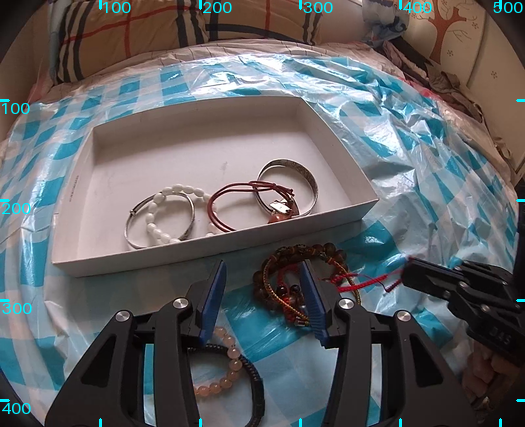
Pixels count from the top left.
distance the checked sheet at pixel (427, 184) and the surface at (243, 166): 24.9 cm.
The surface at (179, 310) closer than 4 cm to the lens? No.
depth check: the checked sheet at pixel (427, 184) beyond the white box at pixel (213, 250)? Yes.
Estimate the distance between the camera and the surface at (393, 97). 41.6 cm.
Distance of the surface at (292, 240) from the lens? 17.0 cm.
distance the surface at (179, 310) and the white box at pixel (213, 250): 7.3 cm.
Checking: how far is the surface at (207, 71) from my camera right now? 39.9 cm.
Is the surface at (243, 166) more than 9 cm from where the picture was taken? Yes.
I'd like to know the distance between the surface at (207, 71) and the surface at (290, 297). 51.6 cm.
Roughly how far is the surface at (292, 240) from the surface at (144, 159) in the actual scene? 18.3 cm.
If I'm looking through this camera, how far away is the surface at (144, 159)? 19.8 cm.
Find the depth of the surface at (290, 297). 13.4 cm.
